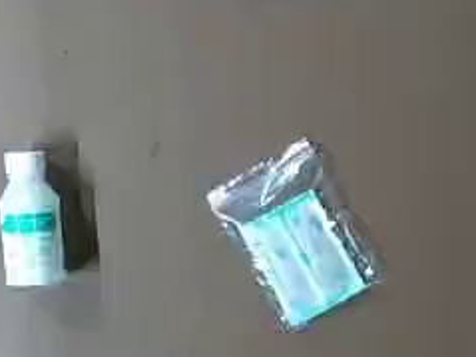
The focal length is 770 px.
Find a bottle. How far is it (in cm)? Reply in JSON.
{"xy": [30, 204], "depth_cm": 56.6}
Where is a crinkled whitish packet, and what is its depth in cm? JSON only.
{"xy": [283, 210], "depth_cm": 59.9}
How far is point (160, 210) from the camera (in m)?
0.60
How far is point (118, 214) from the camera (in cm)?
60.6
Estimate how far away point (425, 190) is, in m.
0.59
